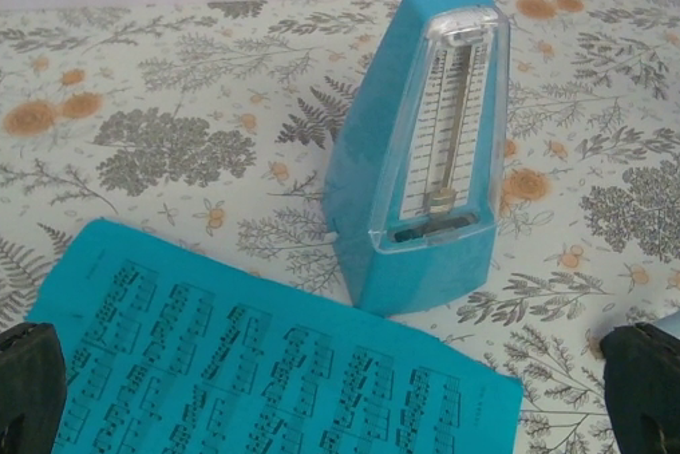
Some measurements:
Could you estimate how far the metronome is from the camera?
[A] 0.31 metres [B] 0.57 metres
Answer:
A
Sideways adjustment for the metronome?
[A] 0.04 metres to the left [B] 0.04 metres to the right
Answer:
B
